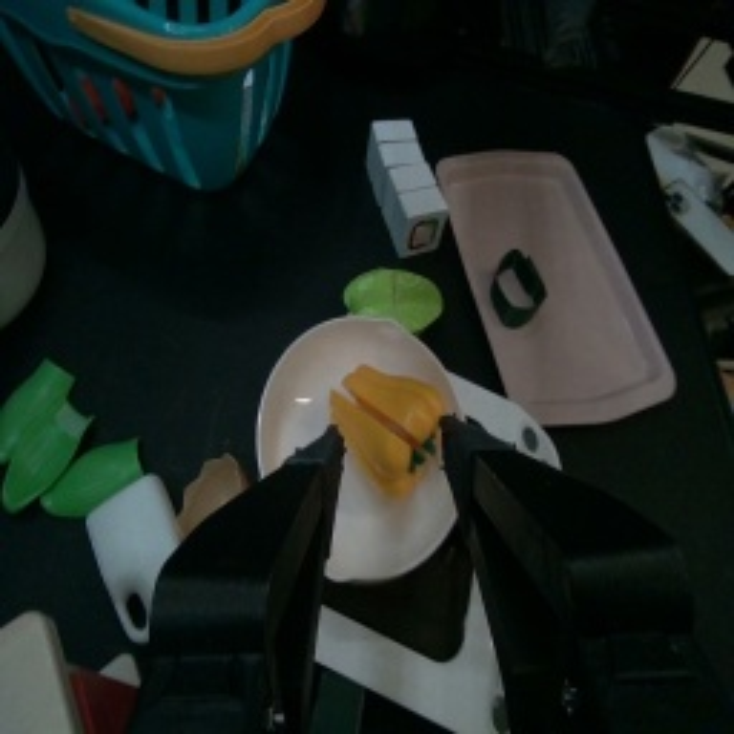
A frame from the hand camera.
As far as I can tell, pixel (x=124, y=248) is 14.2 inches from the camera.
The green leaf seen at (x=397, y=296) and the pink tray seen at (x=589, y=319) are 7.2 inches apart.
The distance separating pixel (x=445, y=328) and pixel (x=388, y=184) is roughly 4.3 inches.
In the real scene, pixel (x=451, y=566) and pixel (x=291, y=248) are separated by 9.3 inches, point to point.
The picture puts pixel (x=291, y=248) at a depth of 15.1 inches.
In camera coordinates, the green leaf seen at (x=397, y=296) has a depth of 13.4 inches.
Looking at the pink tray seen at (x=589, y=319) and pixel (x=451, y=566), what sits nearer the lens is pixel (x=451, y=566).
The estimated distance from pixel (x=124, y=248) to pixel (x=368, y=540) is 10.6 inches.
